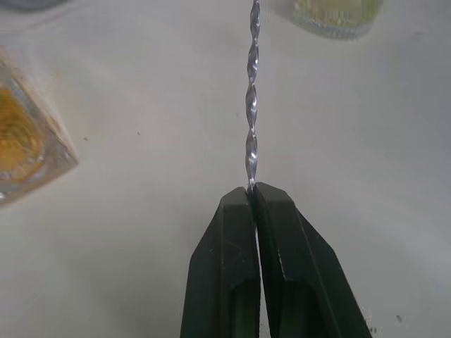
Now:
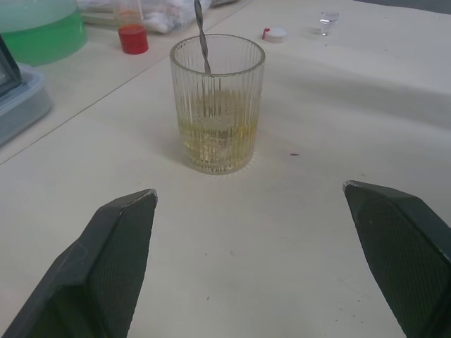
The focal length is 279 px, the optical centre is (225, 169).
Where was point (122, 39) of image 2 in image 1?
out of view
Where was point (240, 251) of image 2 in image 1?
[352, 102]
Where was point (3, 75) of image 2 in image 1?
out of view
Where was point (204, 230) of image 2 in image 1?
[315, 79]
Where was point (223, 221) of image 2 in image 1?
[334, 76]
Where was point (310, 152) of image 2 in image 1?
[433, 37]
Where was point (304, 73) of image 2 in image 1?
out of view
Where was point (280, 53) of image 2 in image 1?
out of view
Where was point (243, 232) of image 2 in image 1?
[355, 88]
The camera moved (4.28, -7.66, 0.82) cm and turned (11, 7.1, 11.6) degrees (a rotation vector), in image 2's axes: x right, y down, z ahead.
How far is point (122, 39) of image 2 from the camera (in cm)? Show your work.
Same point in image 1: out of view, so can't triangulate
Estimated depth ≈ 37.9 cm
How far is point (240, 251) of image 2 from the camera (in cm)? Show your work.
Same point in image 1: (352, 102)
Lens distortion: small
With the camera's turn undone = (352, 102) rotated by (-11, -7.1, -11.6) degrees = (300, 139)
Parallax in y = 139 − 251 = -112 px
Pixels from centre = 139 − 169 = -30 px
Depth = (focal length × move down − pixels from centre × move ahead) / parallax = (279 × (-7.66) − (-30) × 0.82) / (-112) = (-2137.14 − (-24.6)) / (-112) = -2112.54 / (-112) = 18.9 cm
